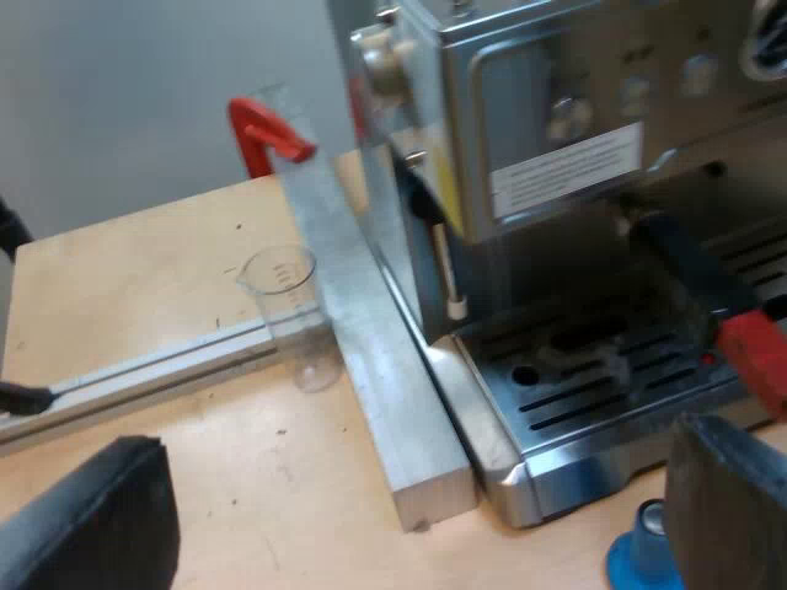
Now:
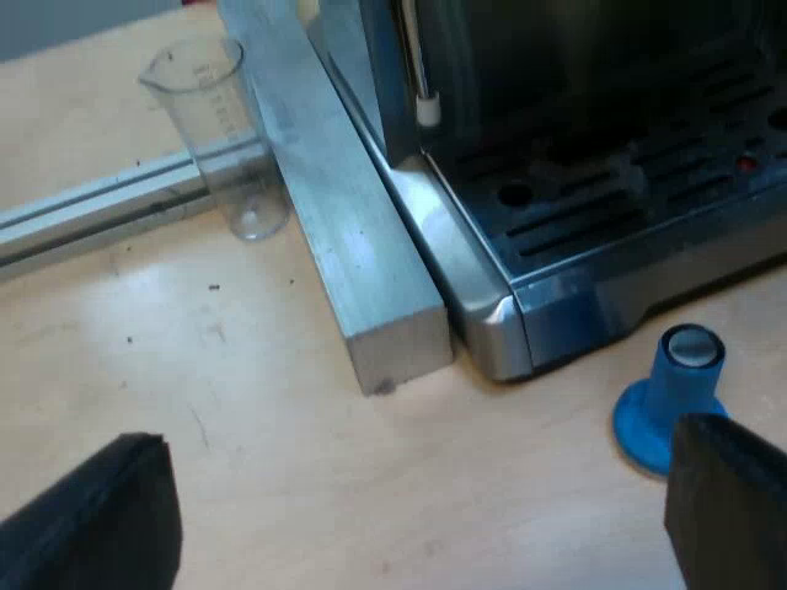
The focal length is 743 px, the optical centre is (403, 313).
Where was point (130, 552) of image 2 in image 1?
on the gripper
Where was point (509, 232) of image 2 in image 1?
[521, 408]
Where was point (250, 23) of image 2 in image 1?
[313, 209]
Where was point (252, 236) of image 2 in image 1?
[311, 388]
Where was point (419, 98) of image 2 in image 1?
[450, 301]
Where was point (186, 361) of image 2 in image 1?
[259, 498]
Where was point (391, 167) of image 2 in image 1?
[428, 345]
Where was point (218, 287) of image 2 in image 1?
[285, 431]
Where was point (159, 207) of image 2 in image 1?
[236, 362]
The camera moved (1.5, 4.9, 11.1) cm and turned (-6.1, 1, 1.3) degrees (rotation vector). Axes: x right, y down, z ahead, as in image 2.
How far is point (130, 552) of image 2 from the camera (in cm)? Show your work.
In image 1: it moves with the camera, so can't triangulate
Estimated depth ≈ 10.2 cm
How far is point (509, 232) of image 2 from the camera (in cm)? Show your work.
In image 1: (521, 408)
Lens distortion: small
With the camera's turn undone = (521, 408) rotated by (6.1, -1, -1.3) degrees = (508, 326)
Disparity in y = 326 − 232 = 94 px
Pixels from centre = 326 − 313 = 13 px
Depth = (focal length × move down − pixels from centre × move ahead) / disparity = (743 × 4.9 − 13 × 11.1) / 94 = (3640.7 − 144.3) / 94 = 3496.4 / 94 = 37.2 cm
